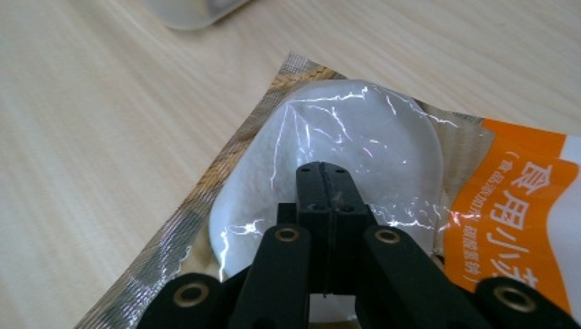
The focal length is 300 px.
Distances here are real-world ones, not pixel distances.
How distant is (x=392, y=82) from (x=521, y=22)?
3.95 inches

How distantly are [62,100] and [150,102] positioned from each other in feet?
0.144

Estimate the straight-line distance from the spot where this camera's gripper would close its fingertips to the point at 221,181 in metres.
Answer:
0.046

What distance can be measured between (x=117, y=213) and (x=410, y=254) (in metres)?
0.121

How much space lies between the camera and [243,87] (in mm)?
157

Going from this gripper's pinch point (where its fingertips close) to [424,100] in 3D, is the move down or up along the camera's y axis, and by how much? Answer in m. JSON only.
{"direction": "up", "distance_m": 0.041}

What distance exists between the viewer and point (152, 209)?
0.131 m

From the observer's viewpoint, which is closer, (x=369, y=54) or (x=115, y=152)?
(x=115, y=152)

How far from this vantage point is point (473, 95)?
0.162m

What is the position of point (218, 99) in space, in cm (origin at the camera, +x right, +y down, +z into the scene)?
(-3.7, -3.3, 15.4)

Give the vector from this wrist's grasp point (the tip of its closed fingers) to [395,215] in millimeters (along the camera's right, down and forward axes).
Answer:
(32, 13, 3)

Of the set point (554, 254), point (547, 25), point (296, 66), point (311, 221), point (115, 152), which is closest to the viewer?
point (311, 221)

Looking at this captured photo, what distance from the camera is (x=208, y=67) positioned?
0.527 feet

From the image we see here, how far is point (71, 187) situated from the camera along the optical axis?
0.436 feet

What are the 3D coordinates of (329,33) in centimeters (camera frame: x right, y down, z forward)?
(2.3, -7.7, 17.4)

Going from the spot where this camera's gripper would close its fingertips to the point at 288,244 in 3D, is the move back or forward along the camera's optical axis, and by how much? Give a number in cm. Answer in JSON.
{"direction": "back", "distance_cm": 4.6}

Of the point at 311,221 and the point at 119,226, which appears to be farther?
the point at 119,226

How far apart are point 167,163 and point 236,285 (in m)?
0.092

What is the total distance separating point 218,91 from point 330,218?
0.350 feet

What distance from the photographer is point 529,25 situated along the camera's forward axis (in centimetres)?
18.4

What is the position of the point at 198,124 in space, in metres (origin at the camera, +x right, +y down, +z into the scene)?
(-0.046, -0.020, 0.148)

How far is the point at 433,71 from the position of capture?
0.547ft

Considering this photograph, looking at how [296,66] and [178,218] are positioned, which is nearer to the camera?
[178,218]

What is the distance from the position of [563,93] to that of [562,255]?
107 mm

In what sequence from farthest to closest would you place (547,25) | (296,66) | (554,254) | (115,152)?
(547,25) > (296,66) > (115,152) > (554,254)

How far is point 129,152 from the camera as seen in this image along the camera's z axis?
0.461ft

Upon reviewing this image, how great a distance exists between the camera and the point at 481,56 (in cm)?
17.2
